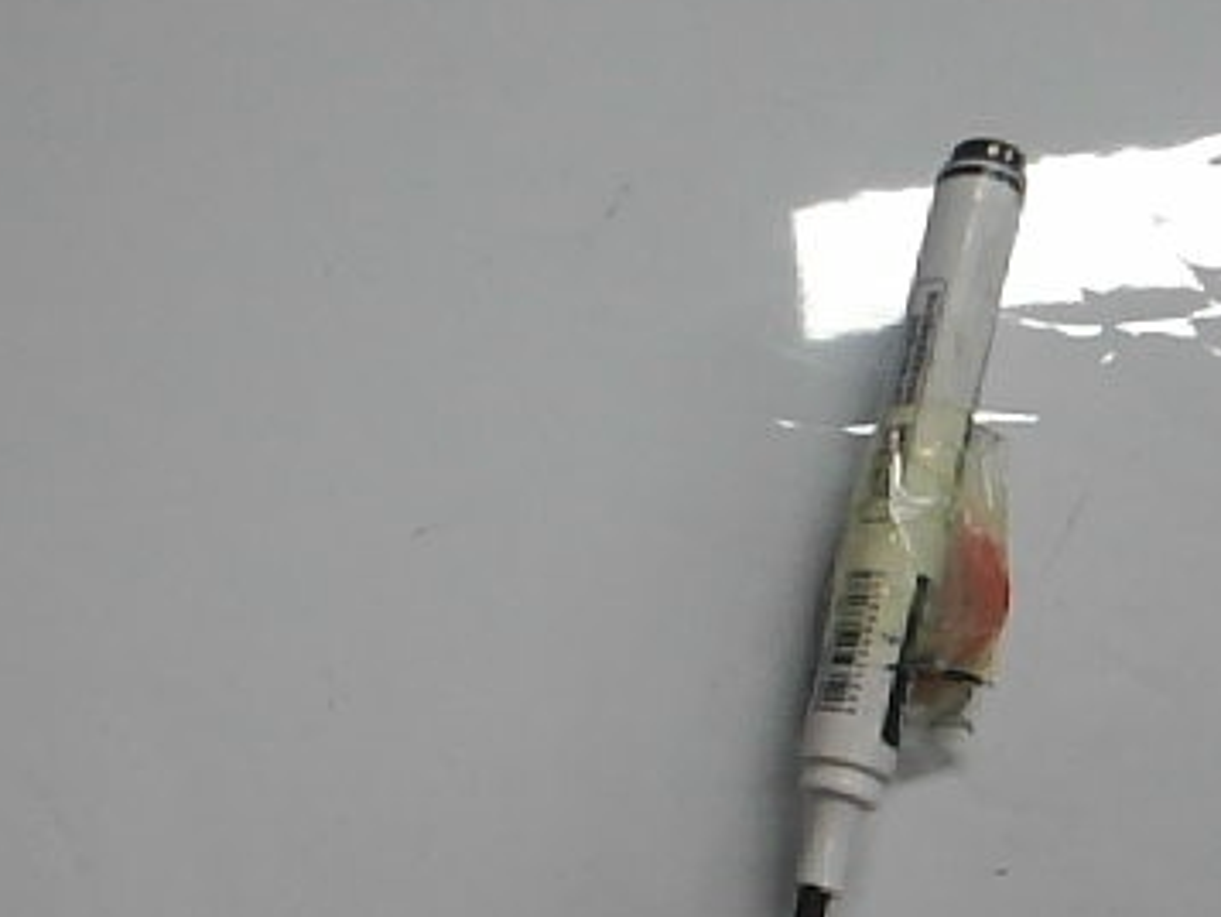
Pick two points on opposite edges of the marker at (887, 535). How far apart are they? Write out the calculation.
Physical size: about 1.6 cm
Edges: (846, 526), (946, 550)
Size in the image = sqrt((946 - 846)^2 + (550 - 526)^2) = 103 px
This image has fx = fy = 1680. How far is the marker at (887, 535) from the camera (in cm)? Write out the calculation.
Distance from the camera = focal length * physical size / size in the image = 1680 * 1.6 / 103 = 26.1 cm
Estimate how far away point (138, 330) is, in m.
0.318
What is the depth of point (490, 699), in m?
0.289
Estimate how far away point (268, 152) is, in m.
0.329
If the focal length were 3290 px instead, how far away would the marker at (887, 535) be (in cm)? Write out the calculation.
Distance from the camera = focal length * physical size / size in the image = 3290 * 1.6 / 103 = 51.1 cm
